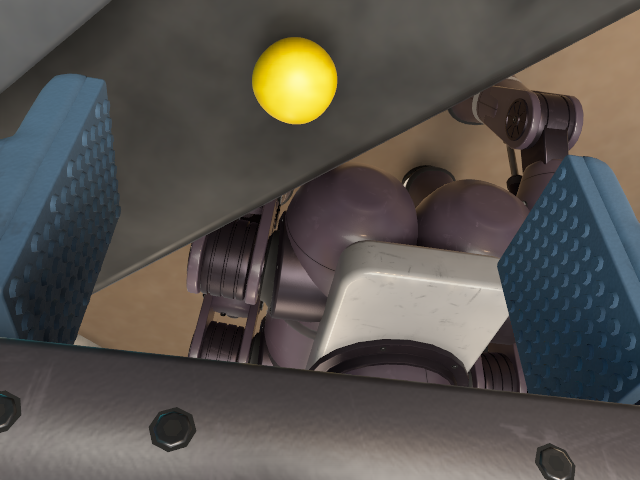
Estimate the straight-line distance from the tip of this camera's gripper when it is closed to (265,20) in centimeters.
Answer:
9.4

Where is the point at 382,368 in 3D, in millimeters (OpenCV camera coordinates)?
(69, 141, 632)

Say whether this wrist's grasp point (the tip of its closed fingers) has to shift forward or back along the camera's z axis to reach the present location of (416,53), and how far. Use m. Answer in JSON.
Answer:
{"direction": "forward", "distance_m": 0.075}

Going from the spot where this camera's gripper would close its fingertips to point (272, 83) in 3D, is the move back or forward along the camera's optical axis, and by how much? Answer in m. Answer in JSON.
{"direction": "forward", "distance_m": 0.059}

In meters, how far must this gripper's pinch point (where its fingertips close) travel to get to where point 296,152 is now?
0.113

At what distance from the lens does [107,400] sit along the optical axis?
6.2 cm

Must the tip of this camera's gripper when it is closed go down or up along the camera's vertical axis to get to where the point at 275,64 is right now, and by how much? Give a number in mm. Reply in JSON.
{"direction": "up", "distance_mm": 45}

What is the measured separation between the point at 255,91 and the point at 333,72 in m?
0.027

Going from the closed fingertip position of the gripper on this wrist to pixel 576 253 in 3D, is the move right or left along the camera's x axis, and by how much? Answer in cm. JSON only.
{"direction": "right", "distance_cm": 4.8}

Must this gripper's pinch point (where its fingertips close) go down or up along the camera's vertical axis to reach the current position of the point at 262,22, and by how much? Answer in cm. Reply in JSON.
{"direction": "up", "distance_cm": 6.2}

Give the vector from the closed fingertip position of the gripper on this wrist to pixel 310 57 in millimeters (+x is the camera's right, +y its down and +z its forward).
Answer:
(-5, -48, 59)

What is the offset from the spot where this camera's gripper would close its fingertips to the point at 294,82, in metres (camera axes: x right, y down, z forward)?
(-0.011, -0.039, 0.058)

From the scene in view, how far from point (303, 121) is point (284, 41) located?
2.7cm

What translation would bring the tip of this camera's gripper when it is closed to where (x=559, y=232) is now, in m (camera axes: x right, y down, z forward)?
(0.048, 0.011, -0.011)

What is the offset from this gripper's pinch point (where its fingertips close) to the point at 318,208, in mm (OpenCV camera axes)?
(-4, -21, 476)

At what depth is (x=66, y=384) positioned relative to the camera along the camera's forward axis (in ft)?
0.203

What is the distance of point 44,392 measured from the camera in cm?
6.1

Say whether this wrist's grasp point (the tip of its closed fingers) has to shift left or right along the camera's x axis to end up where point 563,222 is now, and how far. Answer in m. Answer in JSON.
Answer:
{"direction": "right", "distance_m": 0.049}

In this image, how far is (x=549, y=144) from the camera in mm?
751
